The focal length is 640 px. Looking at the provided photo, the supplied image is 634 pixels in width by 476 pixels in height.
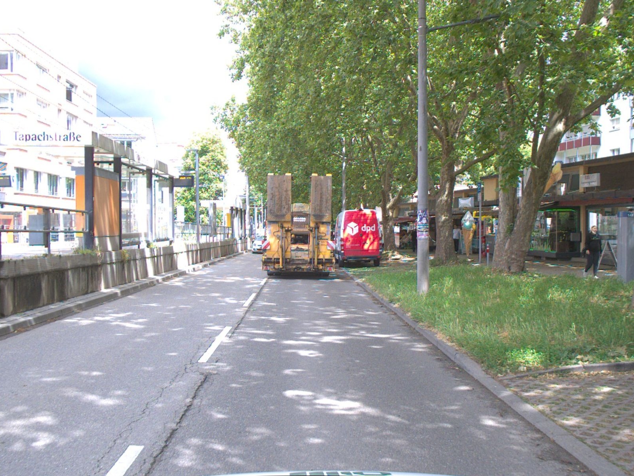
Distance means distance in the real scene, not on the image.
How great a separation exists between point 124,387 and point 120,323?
4592 millimetres

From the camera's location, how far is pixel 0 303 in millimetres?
9770

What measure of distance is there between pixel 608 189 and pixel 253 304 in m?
16.0

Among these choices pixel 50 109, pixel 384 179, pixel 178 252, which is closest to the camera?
pixel 178 252

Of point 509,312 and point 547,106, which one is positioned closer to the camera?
point 509,312

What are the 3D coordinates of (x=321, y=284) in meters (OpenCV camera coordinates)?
(0.12, 1.39, 20.15)

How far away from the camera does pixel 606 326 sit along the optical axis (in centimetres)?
798

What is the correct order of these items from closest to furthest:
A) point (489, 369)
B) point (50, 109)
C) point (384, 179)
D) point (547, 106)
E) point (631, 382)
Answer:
point (631, 382) → point (489, 369) → point (547, 106) → point (384, 179) → point (50, 109)

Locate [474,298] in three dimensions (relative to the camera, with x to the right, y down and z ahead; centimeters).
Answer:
(288, 105, 1178)

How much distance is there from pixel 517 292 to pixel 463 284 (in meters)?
2.60

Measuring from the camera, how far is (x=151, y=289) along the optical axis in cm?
1725

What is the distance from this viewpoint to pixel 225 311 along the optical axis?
12964mm

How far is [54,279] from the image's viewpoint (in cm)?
1194

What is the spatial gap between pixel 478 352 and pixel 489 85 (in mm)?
9167

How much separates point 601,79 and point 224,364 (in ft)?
40.5

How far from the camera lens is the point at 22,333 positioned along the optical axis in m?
9.41

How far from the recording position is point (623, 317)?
7918 mm

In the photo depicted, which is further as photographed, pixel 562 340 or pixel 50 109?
pixel 50 109

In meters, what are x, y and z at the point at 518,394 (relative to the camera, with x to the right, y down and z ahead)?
(1.97, 1.46, 6.32)

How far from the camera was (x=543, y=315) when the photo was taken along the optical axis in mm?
9436

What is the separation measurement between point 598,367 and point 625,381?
365 mm

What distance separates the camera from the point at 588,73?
13802 mm
